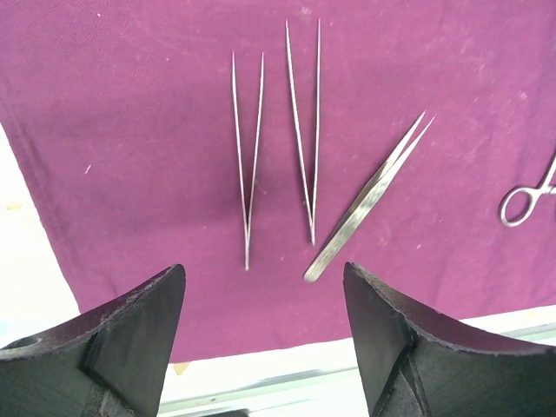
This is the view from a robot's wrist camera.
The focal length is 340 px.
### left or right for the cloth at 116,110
left

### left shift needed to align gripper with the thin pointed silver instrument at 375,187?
no

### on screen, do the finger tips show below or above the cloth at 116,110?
below

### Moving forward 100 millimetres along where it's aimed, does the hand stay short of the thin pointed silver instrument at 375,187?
no

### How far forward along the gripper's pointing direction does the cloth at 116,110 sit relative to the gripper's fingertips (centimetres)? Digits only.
8.3

